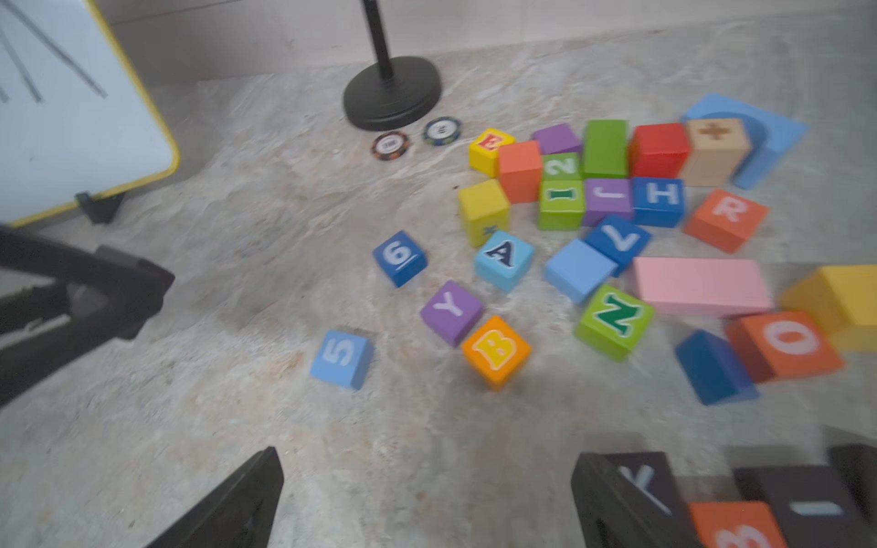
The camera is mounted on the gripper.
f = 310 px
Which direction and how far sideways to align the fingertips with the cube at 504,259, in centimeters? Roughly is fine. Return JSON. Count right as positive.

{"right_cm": 5}

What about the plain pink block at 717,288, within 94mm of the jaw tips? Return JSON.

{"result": false}

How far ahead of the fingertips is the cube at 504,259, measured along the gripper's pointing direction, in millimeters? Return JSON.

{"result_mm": 128}

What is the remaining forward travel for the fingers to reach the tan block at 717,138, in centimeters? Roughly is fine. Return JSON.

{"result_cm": 16}

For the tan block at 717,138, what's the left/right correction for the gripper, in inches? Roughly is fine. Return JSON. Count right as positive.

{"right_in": 8}

